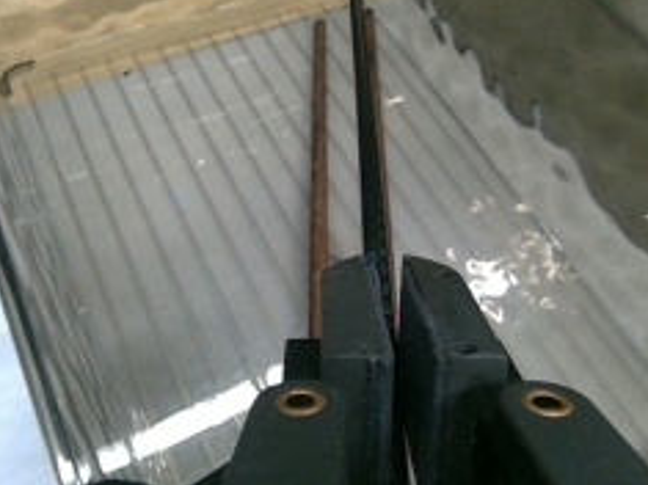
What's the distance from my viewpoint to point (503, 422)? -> Roughly 6.8 cm.
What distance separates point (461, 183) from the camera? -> It's about 21.4 cm away.
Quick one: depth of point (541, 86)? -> That's 18.7 cm.
